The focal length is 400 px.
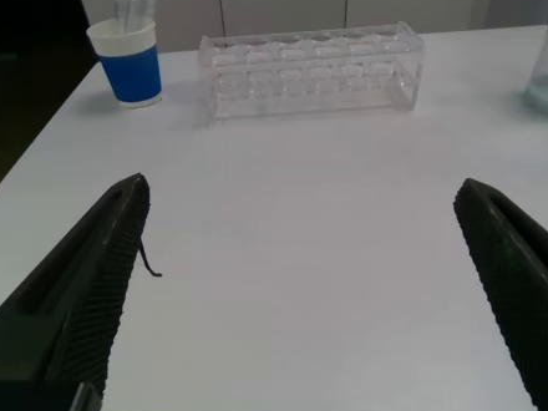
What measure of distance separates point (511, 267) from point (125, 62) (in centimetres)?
46.3

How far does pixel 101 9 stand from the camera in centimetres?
111.3

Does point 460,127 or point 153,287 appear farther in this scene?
point 460,127

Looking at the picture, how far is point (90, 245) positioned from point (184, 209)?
263 mm

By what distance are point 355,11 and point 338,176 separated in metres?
1.099

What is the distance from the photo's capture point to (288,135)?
0.430 metres

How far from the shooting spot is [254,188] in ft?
1.193

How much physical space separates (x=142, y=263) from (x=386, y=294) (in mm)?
179

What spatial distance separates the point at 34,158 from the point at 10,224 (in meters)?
0.107

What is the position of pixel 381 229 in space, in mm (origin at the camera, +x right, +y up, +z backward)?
(84, -19, -317)

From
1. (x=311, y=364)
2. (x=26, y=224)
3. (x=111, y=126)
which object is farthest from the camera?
(x=111, y=126)

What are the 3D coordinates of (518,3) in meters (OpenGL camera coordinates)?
(0.716, 0.592, -1.182)

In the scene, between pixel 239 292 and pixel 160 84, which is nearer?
pixel 239 292

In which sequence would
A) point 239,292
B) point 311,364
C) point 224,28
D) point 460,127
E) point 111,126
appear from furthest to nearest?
point 224,28, point 111,126, point 460,127, point 239,292, point 311,364

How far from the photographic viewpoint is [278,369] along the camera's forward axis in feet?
0.777

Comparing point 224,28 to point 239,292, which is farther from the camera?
point 224,28

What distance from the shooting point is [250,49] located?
44.6cm

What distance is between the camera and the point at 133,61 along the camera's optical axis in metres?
0.458

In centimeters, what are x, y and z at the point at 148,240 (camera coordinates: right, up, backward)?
(-10.0, -2.8, -32.0)

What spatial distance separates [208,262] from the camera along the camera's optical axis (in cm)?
30.1

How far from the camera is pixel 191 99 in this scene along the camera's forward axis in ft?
1.665

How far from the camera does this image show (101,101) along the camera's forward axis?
1.703 feet

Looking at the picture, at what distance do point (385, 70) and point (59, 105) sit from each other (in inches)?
92.99
